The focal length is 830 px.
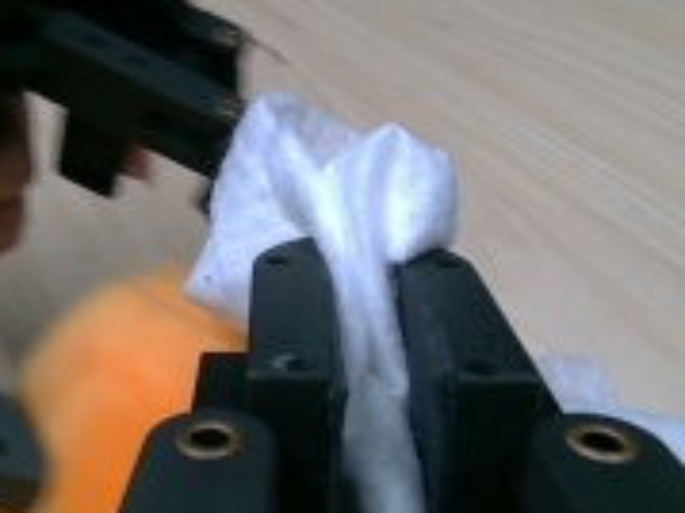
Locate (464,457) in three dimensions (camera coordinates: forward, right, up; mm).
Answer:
(79, 11, -19)

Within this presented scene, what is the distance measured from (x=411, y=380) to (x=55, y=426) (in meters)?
0.056

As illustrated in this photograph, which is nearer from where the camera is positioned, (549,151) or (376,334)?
(376,334)

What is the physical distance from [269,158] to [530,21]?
31.8cm

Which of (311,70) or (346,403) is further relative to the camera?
(311,70)

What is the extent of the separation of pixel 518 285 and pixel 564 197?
52 mm

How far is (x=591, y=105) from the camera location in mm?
364

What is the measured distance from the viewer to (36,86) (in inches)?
7.08

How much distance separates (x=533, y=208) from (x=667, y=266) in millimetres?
52

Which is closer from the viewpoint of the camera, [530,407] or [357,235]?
[530,407]

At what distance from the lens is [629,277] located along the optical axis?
0.287 m

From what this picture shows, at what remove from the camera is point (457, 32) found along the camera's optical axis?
423 mm

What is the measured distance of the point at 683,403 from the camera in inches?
9.74

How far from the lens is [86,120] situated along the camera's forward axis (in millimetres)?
193

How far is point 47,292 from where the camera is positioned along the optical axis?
1.007 ft

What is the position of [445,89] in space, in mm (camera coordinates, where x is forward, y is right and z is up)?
(384, 46, 76)

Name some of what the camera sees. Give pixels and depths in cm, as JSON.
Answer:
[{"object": "bunched white wipe", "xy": [350, 197], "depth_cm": 12.4}]

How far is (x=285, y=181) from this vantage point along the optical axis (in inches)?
5.28
